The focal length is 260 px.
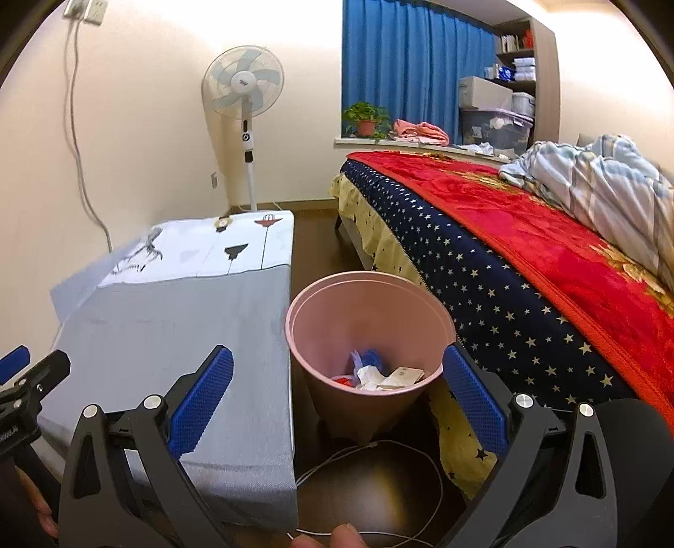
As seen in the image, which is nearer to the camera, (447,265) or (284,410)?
(284,410)

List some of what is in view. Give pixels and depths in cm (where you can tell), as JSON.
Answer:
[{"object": "standing fan", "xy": [244, 97], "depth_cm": 106.3}, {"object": "potted plant", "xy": [365, 120], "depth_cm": 165.4}, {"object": "pink trash bin", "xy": [371, 337], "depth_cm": 51.4}, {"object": "white cable", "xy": [372, 444]}, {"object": "bed", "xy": [527, 261], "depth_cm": 24.3}]

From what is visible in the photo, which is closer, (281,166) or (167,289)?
(167,289)

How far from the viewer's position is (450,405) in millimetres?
324

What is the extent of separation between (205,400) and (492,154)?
2403 mm

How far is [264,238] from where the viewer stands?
0.571 m

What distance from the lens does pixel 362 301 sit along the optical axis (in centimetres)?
47.7

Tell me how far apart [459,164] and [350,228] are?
59.6 cm

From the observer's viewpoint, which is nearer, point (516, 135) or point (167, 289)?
point (167, 289)

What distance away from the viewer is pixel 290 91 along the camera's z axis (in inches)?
50.92

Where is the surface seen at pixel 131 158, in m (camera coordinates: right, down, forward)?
(-0.596, -0.344, 0.516)

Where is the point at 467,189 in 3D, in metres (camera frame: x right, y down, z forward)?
(0.278, -0.187, 0.479)

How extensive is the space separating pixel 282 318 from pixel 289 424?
0.160 metres

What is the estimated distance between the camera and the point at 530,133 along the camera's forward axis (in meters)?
1.612

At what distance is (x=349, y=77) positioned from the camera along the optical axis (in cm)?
176.5

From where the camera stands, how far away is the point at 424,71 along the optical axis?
1.737 m

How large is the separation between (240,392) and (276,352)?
0.230ft

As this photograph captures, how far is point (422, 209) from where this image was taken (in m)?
0.446
